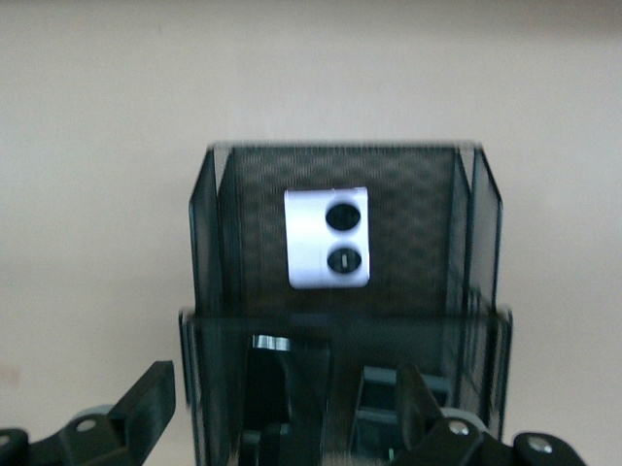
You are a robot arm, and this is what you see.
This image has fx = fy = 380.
the point at <447, 208> distance from viewpoint ... 41.3 centimetres
the point at <167, 149> depth (from camera) ... 41.1 centimetres
camera range to the point at <104, 32> ... 39.1 centimetres
the point at <104, 32> to the point at <447, 208> straight line ... 41.1 centimetres
camera-to-point at <258, 111> distance ... 40.3 centimetres
